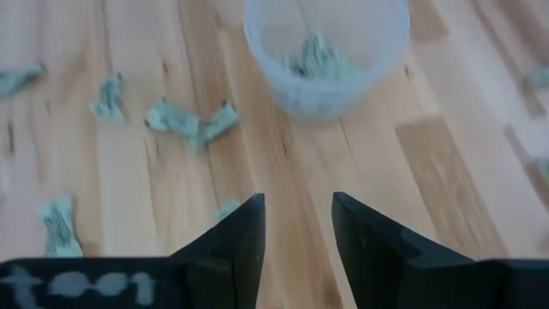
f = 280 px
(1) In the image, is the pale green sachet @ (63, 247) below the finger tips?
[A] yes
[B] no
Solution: [A]
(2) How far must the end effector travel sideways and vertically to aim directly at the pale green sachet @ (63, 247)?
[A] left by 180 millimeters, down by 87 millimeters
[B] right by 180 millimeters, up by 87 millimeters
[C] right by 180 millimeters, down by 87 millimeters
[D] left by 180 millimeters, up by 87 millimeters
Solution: [A]
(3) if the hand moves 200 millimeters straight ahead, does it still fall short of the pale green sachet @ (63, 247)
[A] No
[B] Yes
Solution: [A]
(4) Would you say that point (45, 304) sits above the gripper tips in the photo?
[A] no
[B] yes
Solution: [A]
